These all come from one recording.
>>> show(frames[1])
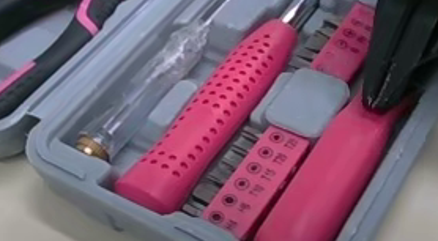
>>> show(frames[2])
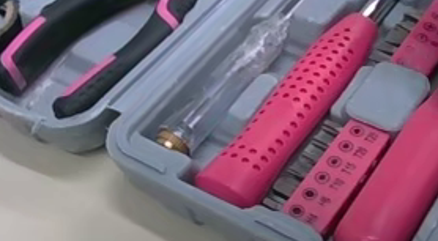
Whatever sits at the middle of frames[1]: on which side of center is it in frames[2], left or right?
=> Right
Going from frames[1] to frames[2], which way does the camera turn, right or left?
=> Left
